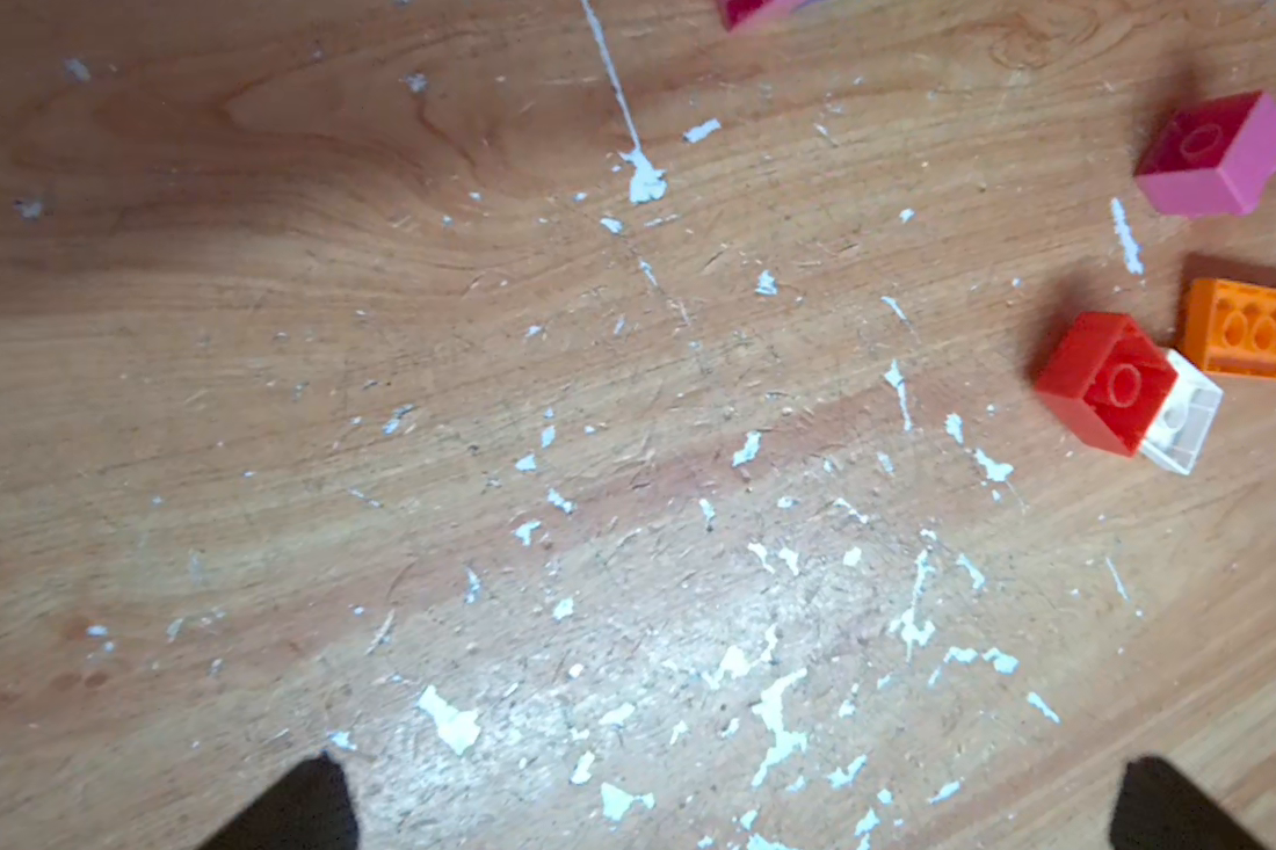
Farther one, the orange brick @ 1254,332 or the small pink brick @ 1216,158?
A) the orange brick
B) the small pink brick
A) the orange brick
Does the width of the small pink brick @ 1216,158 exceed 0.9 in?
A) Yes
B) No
A) Yes
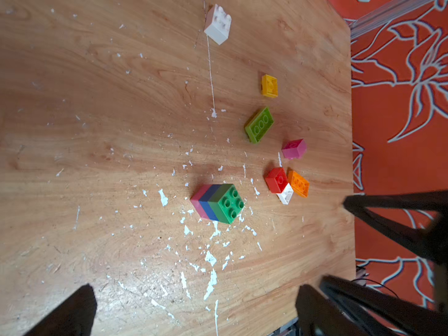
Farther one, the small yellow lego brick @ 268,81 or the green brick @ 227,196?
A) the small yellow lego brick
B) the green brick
A) the small yellow lego brick
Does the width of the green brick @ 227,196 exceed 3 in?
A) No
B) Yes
A) No
